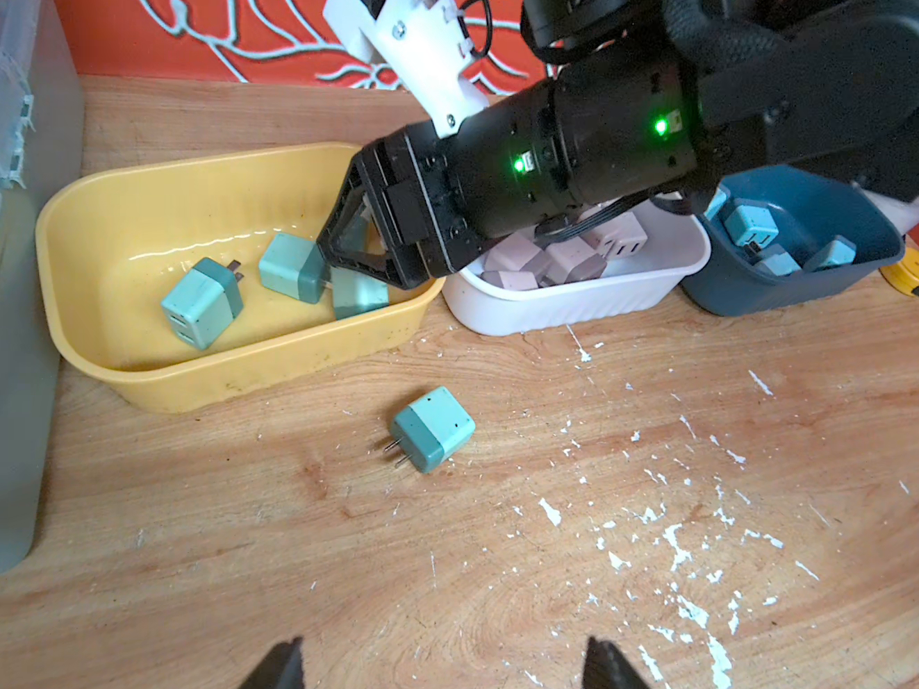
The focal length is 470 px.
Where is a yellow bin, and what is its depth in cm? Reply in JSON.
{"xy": [127, 228], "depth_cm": 34.0}
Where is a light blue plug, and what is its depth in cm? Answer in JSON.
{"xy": [433, 427], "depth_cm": 31.5}
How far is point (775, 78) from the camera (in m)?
0.146
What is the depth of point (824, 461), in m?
0.399
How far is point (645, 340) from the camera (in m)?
0.426
